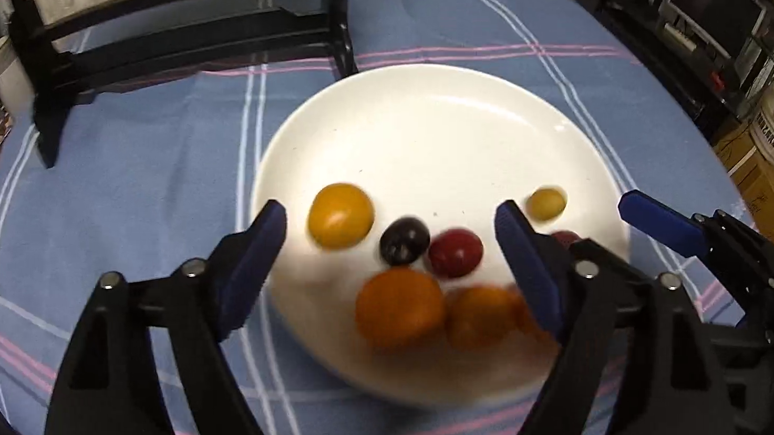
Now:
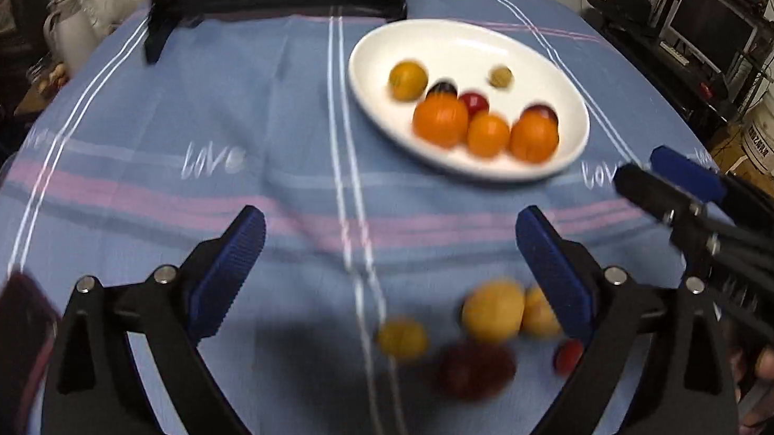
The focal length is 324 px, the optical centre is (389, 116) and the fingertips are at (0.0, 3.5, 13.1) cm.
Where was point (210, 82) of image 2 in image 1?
[95, 213]
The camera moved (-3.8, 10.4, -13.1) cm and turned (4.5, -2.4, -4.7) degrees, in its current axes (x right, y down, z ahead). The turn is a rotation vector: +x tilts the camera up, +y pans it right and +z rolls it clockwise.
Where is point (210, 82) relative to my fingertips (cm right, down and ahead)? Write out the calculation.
Match in image 1: (95, 213)
Lens distortion: too large to triangulate
Estimated depth ~ 29.6 cm
Right of the camera ~ -18.4 cm
Down from the camera ~ -3.5 cm
Offset = (right, down, depth) - fingertips = (-18.4, -3.5, 29.6) - (0.0, 3.5, 13.1) = (-18.4, -7.0, 16.5) cm
Is that point where the fingertips would close? no
